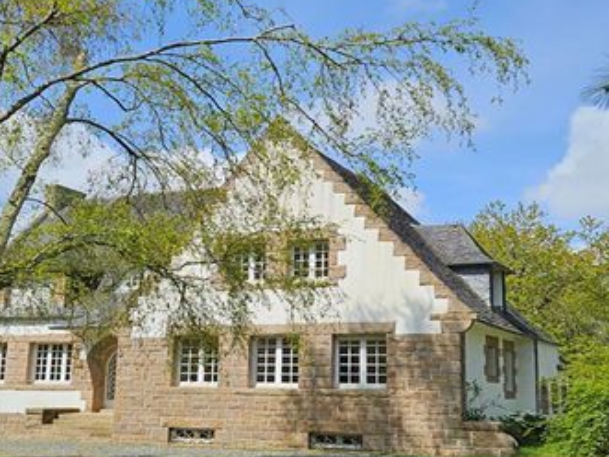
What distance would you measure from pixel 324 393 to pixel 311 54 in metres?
10.1

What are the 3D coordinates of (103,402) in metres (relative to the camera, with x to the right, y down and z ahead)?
(-6.08, 5.27, 23.90)

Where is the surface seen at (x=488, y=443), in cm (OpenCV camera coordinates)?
(406, 476, 1781)

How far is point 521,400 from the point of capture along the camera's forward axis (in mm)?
23550

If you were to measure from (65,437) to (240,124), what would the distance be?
44.8ft

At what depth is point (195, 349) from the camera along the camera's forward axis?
20.3 meters

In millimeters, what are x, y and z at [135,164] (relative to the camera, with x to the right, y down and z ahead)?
(-2511, -932, 11898)

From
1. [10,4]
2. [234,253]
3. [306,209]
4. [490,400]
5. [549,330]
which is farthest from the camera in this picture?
[549,330]

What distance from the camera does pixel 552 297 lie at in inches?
1385

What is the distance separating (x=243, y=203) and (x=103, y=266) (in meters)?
2.35

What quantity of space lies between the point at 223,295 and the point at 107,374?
7427mm

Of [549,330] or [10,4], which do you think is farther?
[549,330]

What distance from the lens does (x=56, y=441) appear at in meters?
20.5

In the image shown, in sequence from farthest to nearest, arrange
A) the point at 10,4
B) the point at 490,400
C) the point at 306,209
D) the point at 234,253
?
the point at 490,400
the point at 306,209
the point at 234,253
the point at 10,4

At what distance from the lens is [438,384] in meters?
18.2

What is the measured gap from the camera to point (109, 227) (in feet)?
36.5

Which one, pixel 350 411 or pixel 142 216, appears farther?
pixel 350 411

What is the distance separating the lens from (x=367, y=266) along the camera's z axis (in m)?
19.3

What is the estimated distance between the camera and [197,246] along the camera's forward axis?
1307 cm

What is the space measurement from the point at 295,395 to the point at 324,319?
196cm

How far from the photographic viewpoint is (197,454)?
57.6 ft

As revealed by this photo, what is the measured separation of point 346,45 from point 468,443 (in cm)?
1046

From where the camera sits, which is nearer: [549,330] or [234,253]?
[234,253]
